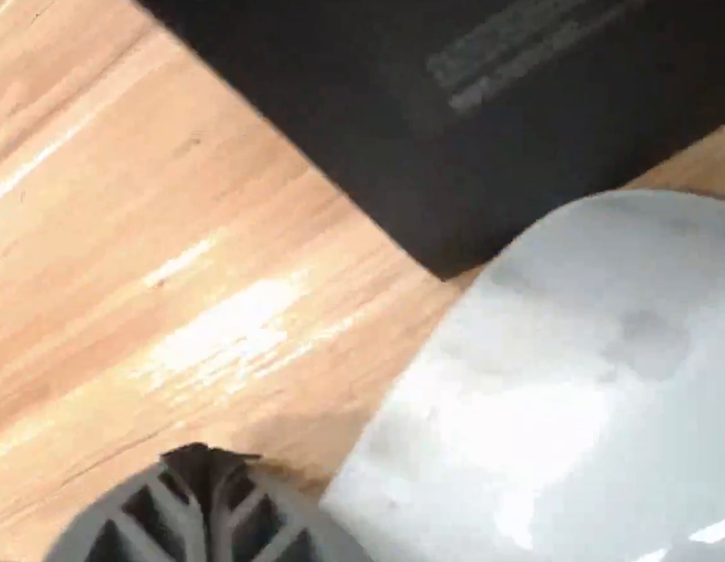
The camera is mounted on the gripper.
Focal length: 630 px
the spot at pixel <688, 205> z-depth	97 mm
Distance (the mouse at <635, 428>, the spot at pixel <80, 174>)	148 mm
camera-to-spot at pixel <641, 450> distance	80 mm
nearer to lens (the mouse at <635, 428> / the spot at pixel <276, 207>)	the mouse at <635, 428>
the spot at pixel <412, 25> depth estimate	56 mm
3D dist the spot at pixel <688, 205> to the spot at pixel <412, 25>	60 mm
